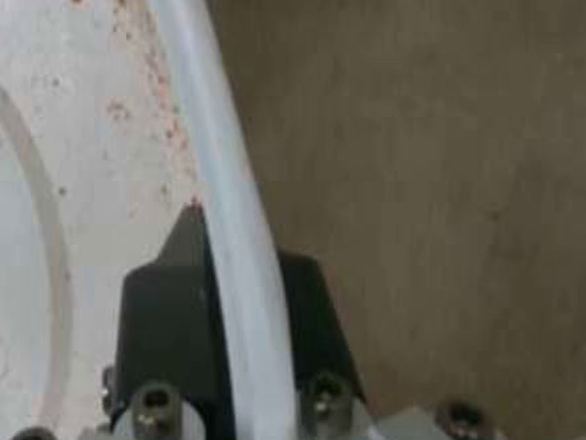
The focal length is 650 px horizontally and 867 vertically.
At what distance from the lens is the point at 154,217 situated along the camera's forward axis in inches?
6.09

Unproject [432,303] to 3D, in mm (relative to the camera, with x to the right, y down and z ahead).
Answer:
(178, 82, 912)

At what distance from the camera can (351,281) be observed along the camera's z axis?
3.067ft

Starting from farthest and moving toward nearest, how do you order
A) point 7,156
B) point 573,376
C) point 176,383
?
point 573,376, point 7,156, point 176,383

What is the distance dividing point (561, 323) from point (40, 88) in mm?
831

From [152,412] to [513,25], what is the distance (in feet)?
2.74

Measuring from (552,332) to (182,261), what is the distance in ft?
2.76

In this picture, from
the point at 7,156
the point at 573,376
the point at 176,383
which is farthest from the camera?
the point at 573,376

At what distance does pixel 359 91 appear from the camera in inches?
35.32

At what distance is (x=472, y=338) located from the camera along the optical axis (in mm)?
905

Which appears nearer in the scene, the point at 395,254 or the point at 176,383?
the point at 176,383

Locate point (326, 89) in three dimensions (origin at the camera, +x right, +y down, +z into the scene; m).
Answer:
(0.042, -0.133, 0.906)

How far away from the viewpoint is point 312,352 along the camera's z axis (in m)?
0.11

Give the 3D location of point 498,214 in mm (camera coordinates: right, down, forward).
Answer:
(251, -6, 879)

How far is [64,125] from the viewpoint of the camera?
0.15 meters

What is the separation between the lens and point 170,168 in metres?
0.15

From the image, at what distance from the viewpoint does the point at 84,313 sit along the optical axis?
0.16 meters

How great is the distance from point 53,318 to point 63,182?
1.03 inches

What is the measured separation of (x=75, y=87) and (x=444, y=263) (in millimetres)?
790

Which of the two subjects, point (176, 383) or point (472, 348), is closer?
point (176, 383)

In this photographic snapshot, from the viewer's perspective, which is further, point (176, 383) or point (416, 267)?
point (416, 267)

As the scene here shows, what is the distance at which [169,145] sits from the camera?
0.503 ft

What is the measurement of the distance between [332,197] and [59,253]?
77.7cm
